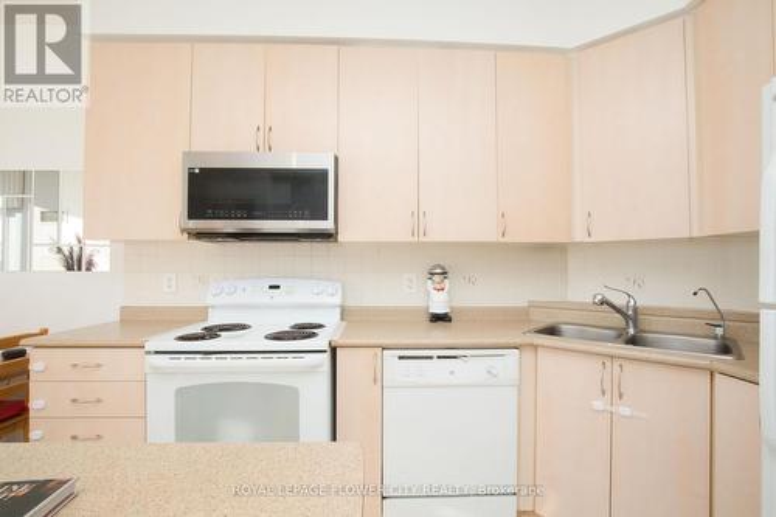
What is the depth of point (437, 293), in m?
2.041
